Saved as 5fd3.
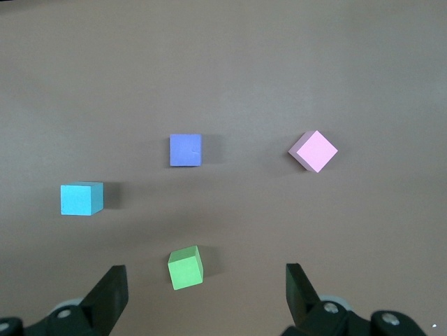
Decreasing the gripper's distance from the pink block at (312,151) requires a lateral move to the right.
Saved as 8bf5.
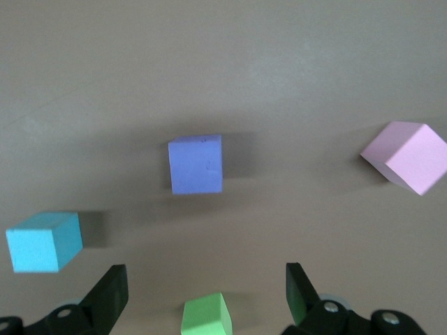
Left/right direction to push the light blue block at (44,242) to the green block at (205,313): right.
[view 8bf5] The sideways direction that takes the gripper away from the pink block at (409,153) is left.
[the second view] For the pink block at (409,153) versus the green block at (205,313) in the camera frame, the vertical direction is up.
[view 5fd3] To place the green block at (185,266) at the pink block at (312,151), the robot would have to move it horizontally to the right in the image.
